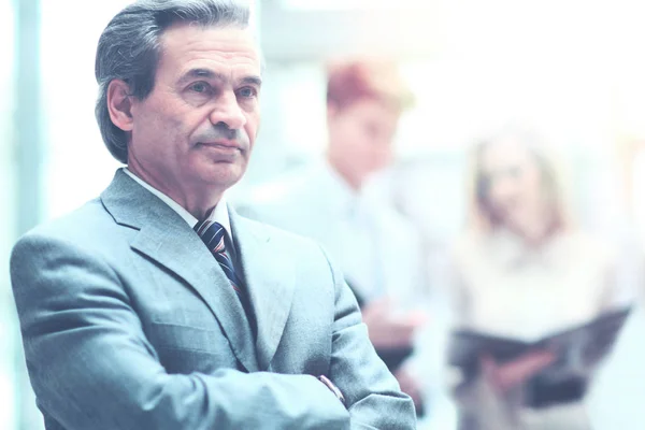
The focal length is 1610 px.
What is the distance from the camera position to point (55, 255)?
7.92 feet

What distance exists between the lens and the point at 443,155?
601 cm

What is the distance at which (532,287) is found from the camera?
19.6ft

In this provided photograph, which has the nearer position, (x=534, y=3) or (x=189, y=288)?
(x=189, y=288)

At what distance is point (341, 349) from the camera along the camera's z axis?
8.86 ft

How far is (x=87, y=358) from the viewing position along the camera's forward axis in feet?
7.45

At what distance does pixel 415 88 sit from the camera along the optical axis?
606cm

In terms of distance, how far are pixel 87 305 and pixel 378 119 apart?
3631 millimetres

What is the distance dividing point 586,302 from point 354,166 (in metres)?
0.99

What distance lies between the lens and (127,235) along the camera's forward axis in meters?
2.53

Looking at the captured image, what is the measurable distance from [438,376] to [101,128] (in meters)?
3.28

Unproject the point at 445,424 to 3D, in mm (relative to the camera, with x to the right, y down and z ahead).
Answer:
(447, 760, 5838)

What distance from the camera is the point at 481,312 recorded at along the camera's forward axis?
5.99 meters

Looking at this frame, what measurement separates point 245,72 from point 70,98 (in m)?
4.15

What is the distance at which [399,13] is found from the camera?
6.15 meters

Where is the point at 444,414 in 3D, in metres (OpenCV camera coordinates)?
(0.44, 0.73, 5.84)

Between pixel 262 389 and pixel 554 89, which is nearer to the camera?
pixel 262 389

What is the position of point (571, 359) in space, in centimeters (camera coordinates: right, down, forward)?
(89, 52, 572)

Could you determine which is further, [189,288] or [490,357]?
[490,357]

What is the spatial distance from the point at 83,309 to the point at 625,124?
403cm

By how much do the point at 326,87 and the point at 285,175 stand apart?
38 centimetres
